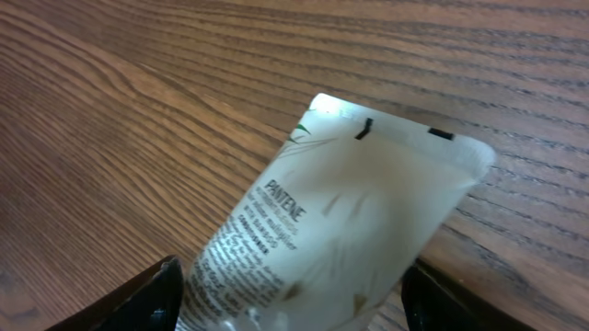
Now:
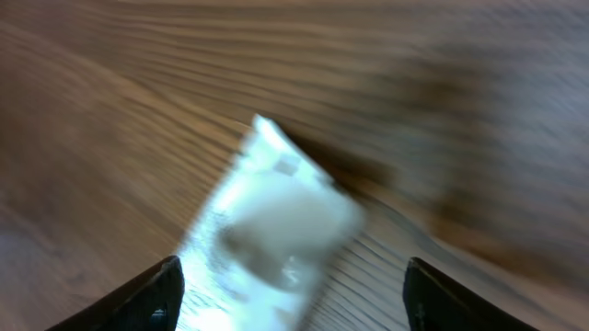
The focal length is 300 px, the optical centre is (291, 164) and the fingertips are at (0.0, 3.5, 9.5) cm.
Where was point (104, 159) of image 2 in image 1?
[102, 164]
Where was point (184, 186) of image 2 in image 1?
[206, 202]
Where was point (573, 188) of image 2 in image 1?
out of view
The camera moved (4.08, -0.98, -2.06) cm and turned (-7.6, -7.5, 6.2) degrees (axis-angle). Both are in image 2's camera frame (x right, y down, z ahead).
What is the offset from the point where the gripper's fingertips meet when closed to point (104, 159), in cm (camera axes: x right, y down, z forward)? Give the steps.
In image 1: (102, 164)
Lens distortion: small
Without the rotation = (102, 164) rotated by (7.6, 7.5, -6.2) degrees = (151, 143)
Parallax in x = 151 − 104 = 47 px
Pixels from centre = 151 − 291 = -140 px
Depth = (focal length × move right − pixels from centre × move ahead) / parallax = (300 × 4.08 − (-140) × (-2.06)) / 47 = (1224 − 288.4) / 47 = 935.6 / 47 = 19.9 cm
Right of the camera ≈ -12.6 cm
Down from the camera ≈ -0.3 cm
From the fingertips = (right, down, depth) − fingertips = (-12.6, -0.3, 19.9) − (0.0, 3.5, 9.5) = (-12.6, -3.8, 10.4) cm
Is that point where the fingertips would close? no
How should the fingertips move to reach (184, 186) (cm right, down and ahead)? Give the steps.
In image 1: (206, 202)
Lens distortion: small
Without the rotation = (206, 202) rotated by (7.6, 7.5, -6.2) degrees = (250, 168)
Parallax in x = 250 − 184 = 66 px
Pixels from centre = 250 − 291 = -41 px
Depth = (focal length × move right − pixels from centre × move ahead) / parallax = (300 × 4.08 − (-41) × (-2.06)) / 66 = (1224 − 84.46) / 66 = 1139.54 / 66 = 17.3 cm
Right of the camera = (x − centre x) × depth / focal length = (184 − 291) × 17.3 / 300 = -6.2 cm
Down from the camera = (y − centre y) × depth / focal length = (186 − 164) × 17.3 / 300 = 1.3 cm
From the fingertips = (right, down, depth) − fingertips = (-6.2, 1.3, 17.3) − (0.0, 3.5, 9.5) = (-6.2, -2.2, 7.8) cm
Is that point where the fingertips would close? no
